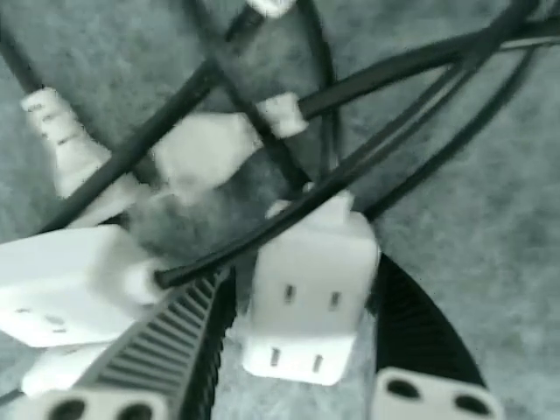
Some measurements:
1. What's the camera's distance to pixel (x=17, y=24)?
4.2in.
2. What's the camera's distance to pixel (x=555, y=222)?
4.3in.
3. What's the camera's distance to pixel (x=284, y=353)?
4.2in.
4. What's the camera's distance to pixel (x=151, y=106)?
4.3in.
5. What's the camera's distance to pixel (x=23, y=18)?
4.1in.
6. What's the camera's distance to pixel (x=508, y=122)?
4.0in.
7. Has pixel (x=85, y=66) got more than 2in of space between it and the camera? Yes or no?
Yes.
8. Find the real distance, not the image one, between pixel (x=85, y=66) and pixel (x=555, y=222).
5.3in.
